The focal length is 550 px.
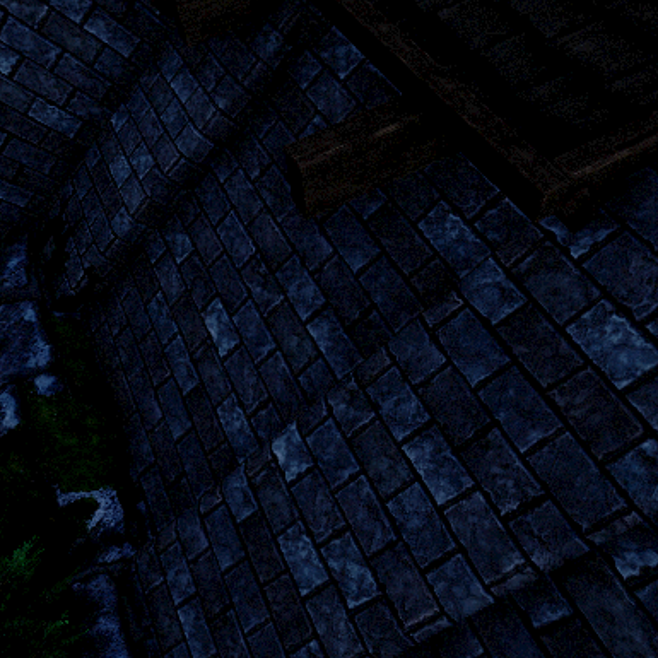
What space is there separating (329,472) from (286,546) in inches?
15.6

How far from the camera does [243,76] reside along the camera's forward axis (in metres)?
3.26

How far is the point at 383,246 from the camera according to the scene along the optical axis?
272 cm

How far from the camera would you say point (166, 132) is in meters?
3.55

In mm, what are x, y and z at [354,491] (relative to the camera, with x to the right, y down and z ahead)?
(97, 684, 2295)

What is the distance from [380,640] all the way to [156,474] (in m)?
1.73

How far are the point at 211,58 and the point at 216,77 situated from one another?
0.56 ft

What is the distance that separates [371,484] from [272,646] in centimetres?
87

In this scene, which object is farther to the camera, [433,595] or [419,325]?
[419,325]

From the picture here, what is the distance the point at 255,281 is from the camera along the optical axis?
3135 millimetres

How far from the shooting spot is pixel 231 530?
8.50 feet

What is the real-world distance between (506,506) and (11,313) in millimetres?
3496

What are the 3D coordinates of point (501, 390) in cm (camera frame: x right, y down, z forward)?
(62, 23, 207)

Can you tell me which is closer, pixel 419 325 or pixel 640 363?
pixel 640 363

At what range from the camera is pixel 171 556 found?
9.06 ft

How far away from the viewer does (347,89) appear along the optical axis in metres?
3.06

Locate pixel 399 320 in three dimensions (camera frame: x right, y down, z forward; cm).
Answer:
(31, -4, 259)

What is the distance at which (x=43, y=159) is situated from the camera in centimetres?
414

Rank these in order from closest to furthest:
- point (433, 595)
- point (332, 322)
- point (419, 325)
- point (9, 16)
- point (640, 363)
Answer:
point (640, 363) → point (433, 595) → point (419, 325) → point (332, 322) → point (9, 16)

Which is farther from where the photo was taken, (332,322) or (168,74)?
(168,74)

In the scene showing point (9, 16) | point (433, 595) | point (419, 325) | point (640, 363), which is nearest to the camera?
point (640, 363)

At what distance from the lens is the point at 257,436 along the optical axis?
2892mm

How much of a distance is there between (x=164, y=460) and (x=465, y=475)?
192 cm
